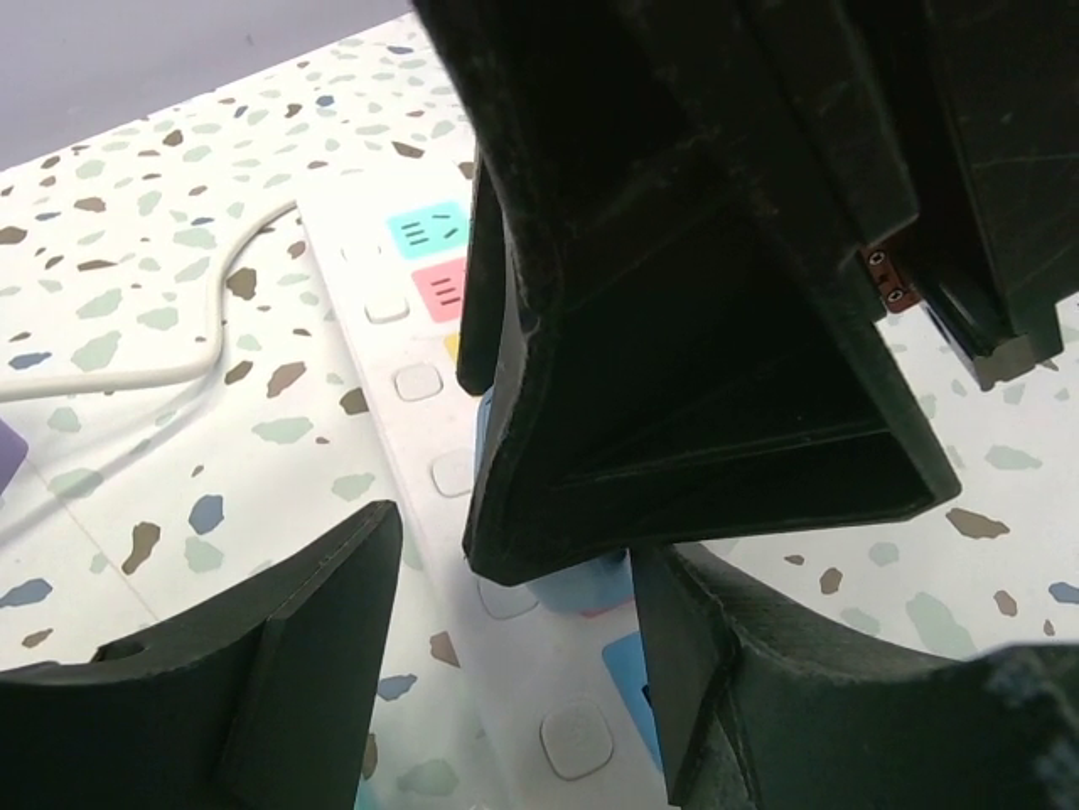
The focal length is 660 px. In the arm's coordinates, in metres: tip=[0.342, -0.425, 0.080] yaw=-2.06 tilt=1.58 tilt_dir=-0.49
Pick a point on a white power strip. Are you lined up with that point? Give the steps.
White power strip: at (557, 679)
Where the gripper would land if lowered vertically: (528, 642)
Offset right in the image ≈ 0.009 m
Offset up in the image ≈ -0.011 m
Image right, in the arm's axes = (cos(yaw), sin(yaw)) = (cos(-2.06), sin(-2.06)) = (-0.470, -0.883)
Image up, in the arm's axes = (-sin(yaw), cos(yaw)) = (0.883, -0.470)
Move = offset right × image right + offset up × image up = 0.009 × (-0.470, -0.883) + (-0.011) × (0.883, -0.470) = (-0.014, -0.003) m
Target = tip + move = (0.342, -0.425) + (-0.014, -0.003) = (0.328, -0.428) m
Distance to move = √((-0.014)² + (-0.003)²) = 0.014 m
Lined up (within 0.02 m)? 0.014 < 0.02, so yes
